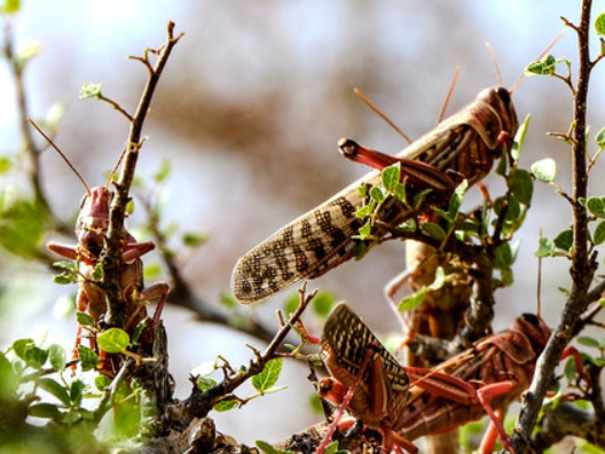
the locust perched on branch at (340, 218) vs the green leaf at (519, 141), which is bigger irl locust perched on branch
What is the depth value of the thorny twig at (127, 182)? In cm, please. 22.1
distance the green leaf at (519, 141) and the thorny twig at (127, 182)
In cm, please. 7.9
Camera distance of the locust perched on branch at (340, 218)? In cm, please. 28.6
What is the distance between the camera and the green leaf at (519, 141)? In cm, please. 26.1
